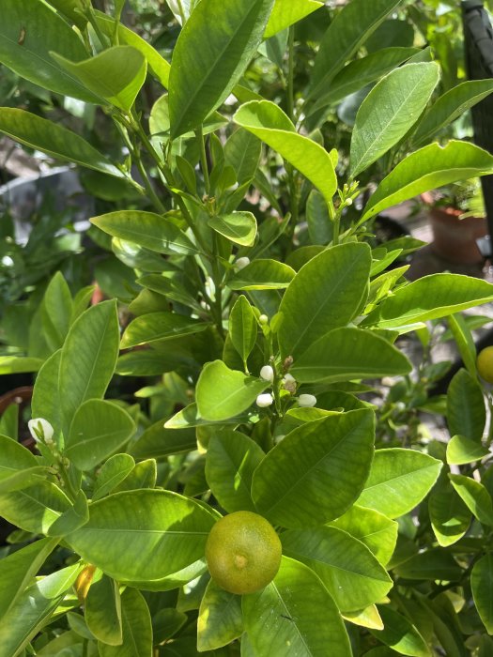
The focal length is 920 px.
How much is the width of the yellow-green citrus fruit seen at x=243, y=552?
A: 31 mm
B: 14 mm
A
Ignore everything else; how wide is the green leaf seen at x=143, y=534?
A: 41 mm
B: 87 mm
A
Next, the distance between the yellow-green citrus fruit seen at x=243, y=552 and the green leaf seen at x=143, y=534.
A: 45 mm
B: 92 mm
A
